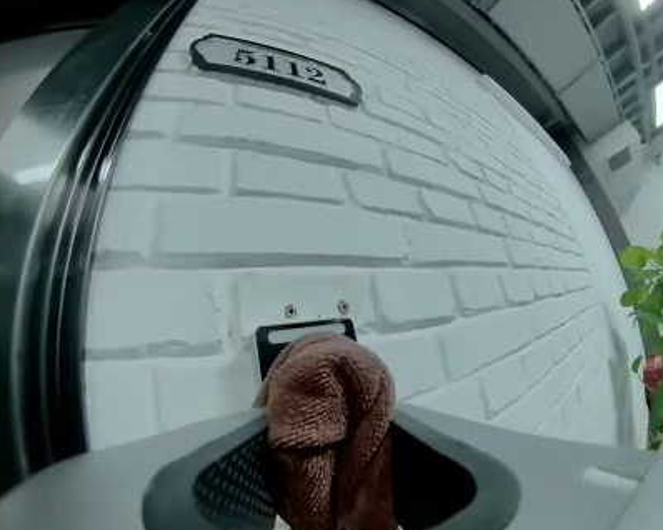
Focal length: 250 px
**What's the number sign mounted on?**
the white brick wall

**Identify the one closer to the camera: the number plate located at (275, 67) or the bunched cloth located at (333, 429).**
the bunched cloth

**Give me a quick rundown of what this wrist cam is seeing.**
The camera faces a white brick wall with a dark door frame along the left side and some greenery at the right edge. A bunched brownish cloth is in front of the gripper, and a sign is mounted high on the wall.

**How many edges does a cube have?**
A cube has 12 edges.

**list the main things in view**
brick wall, number sign, cloth, gripper, door frame, green leaves

